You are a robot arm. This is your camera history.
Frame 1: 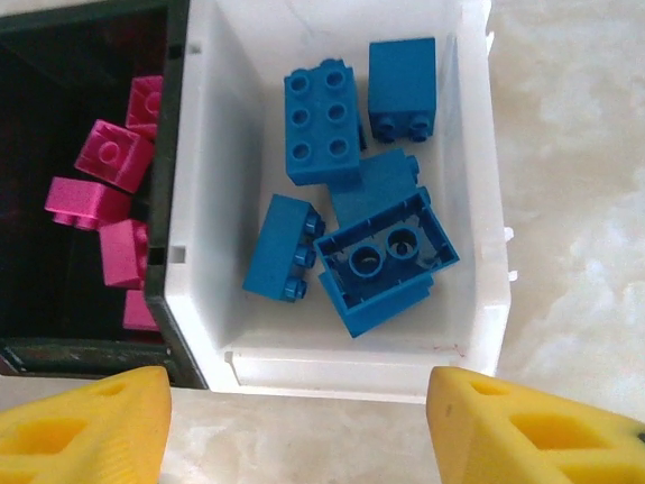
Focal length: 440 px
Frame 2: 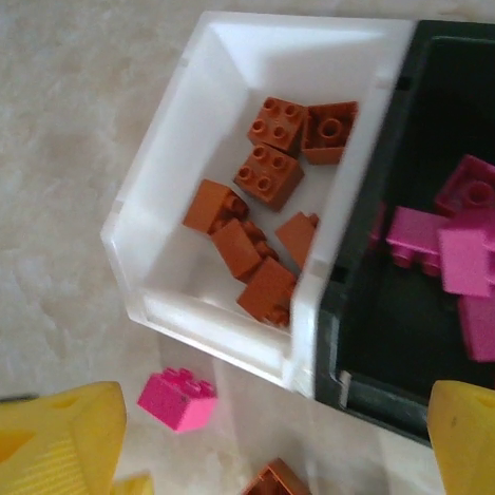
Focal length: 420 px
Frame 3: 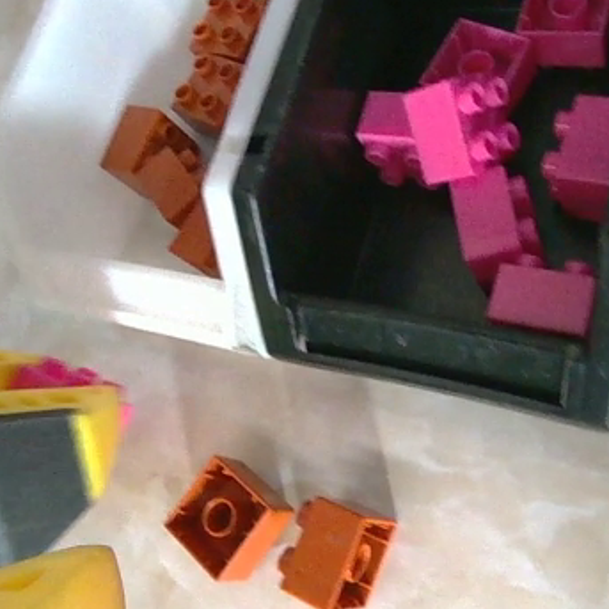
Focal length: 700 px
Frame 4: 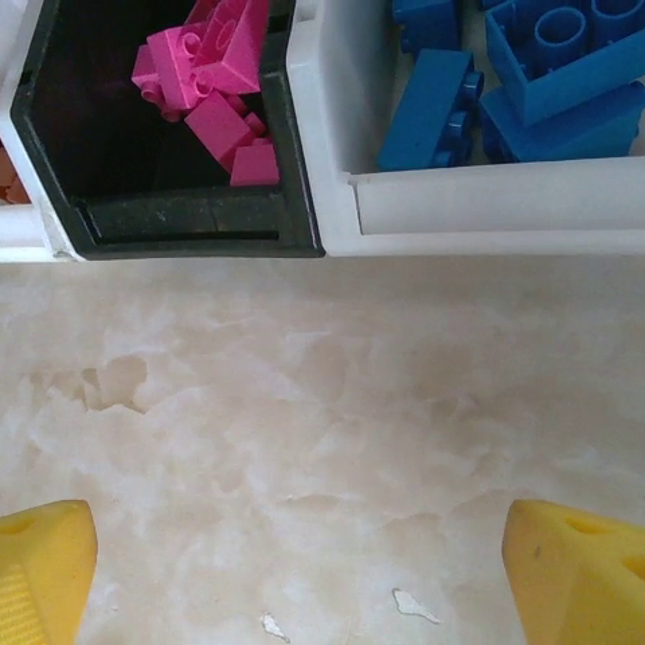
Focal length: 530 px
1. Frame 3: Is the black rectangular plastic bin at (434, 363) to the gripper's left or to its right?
Hmm, right.
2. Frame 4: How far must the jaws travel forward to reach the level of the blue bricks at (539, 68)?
4.1 in more.
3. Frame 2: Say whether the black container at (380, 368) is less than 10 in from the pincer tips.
yes
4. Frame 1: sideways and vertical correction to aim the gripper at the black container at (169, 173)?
About 2.0 in left and 0.5 in up.
